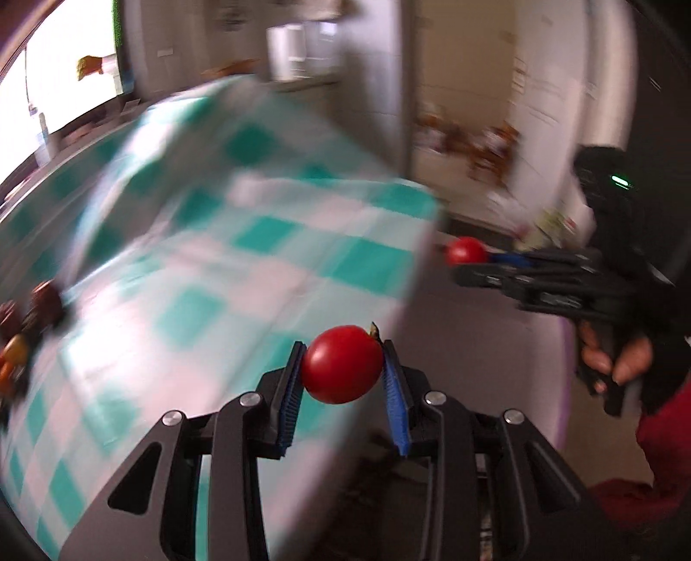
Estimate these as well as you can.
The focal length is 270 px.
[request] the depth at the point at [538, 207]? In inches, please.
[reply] It's roughly 50.9 in from the lens.
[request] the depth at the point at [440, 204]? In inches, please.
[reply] It's roughly 11.2 in from the lens.
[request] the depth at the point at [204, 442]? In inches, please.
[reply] It's roughly 2.4 in from the lens.
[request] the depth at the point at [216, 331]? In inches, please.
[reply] It's roughly 7.0 in from the lens.
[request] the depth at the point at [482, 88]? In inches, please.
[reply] It's roughly 67.3 in from the lens.
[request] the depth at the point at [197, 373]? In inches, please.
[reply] It's roughly 6.1 in from the lens.
